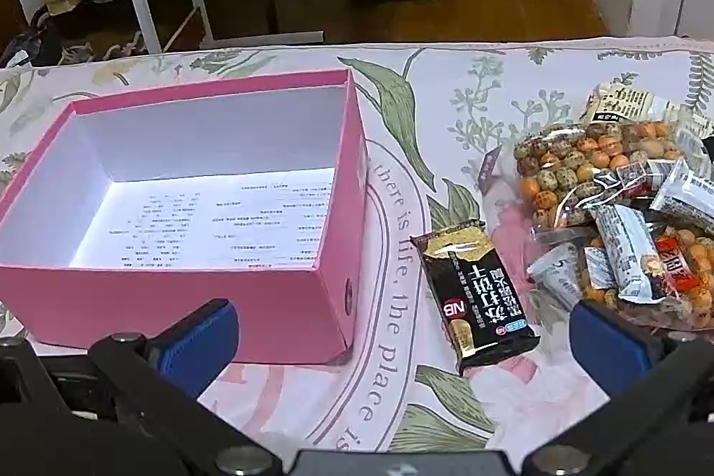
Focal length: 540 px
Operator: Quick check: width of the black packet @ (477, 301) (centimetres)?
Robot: Approx. 5.5 cm.
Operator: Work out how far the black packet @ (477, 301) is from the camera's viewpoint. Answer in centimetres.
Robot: Approx. 36.9 cm.
